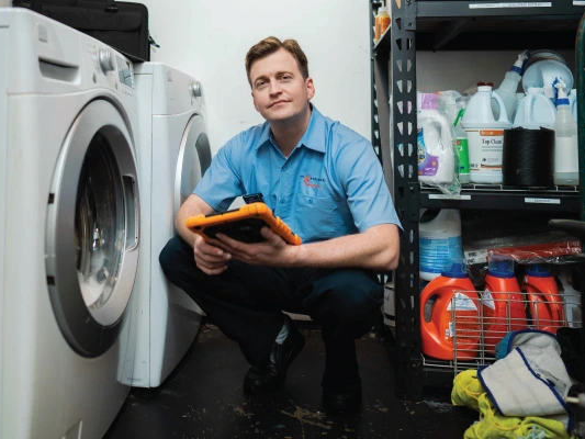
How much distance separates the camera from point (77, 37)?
3.34 ft

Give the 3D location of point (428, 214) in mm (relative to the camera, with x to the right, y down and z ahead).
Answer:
(443, -16, 1655)

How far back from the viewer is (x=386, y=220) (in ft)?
4.14

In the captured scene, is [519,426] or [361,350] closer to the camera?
[519,426]

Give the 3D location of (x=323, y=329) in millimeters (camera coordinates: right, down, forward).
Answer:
(86, 308, 1413)

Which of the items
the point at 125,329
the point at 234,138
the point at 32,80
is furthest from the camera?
the point at 234,138

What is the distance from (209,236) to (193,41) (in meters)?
1.16

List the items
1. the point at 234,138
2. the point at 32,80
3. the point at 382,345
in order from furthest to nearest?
the point at 382,345 > the point at 234,138 > the point at 32,80

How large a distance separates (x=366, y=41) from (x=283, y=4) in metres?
0.35

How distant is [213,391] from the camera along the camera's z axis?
4.73ft

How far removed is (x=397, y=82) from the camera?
137 cm

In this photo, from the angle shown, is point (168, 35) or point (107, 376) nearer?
point (107, 376)

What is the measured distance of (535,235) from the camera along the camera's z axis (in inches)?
65.5

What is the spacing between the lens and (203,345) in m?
1.80

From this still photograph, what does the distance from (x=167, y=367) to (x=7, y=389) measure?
0.64 meters

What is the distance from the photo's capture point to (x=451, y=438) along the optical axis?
122 centimetres

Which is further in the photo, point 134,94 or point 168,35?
point 168,35

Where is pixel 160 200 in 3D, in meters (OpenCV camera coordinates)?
(-0.37, -0.05, 1.42)

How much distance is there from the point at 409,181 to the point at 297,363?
2.27 feet

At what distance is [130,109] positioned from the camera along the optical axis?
1301 mm

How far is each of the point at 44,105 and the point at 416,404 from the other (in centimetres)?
117

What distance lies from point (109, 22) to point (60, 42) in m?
0.75

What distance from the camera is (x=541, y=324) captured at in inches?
59.1
